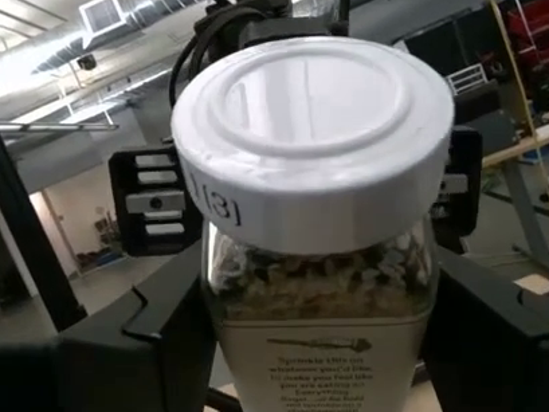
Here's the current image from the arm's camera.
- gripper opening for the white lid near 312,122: 4.2 cm
